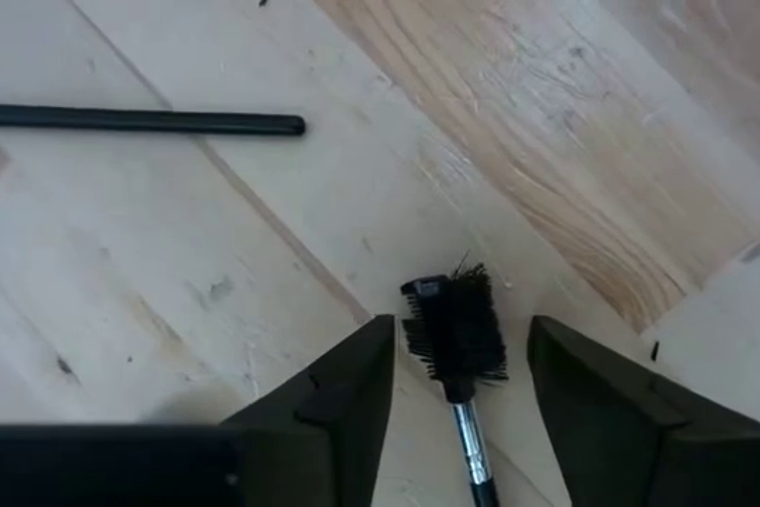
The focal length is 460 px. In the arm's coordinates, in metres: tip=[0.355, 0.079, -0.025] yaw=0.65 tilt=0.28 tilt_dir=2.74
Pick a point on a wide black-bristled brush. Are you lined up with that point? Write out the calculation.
Wide black-bristled brush: at (453, 333)
Spot straight below the gripper: (466, 334)
Error right in the image ≈ -0.003 m
Error up in the image ≈ 0.005 m
Image right, in the arm's axes = (cos(yaw), sin(yaw)) = (cos(0.65), sin(0.65)) = (0.796, 0.605)
Image up, in the arm's axes = (-sin(yaw), cos(yaw)) = (-0.605, 0.796)
Move = error right · image right + error up · image up = -0.003 · (0.796, 0.605) + 0.005 · (-0.605, 0.796) = (-0.005, 0.002) m
Target = tip + move = (0.355, 0.079) + (-0.005, 0.002) = (0.350, 0.081) m
Distance to move = √((-0.005)² + 0.002²) = 0.005 m
Lined up (within 0.02 m)? 0.005 < 0.02, so yes
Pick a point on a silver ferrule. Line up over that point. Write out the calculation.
Silver ferrule: at (466, 414)
Spot straight below the gripper: (466, 334)
Error right in the image ≈ 0.000 m
Error up in the image ≈ -0.013 m
Image right, in the arm's axes = (cos(yaw), sin(yaw)) = (cos(0.65), sin(0.65)) = (0.796, 0.605)
Image up, in the arm's axes = (-sin(yaw), cos(yaw)) = (-0.605, 0.796)
Move = error right · image right + error up · image up = 0.000 · (0.796, 0.605) + (-0.013) · (-0.605, 0.796) = (0.008, -0.010) m
Target = tip + move = (0.355, 0.079) + (0.008, -0.010) = (0.363, 0.069) m
Distance to move = √(0.008² + (-0.010)²) = 0.013 m
Lined up before the move (within 0.02 m)? 0.013 < 0.02, so yes
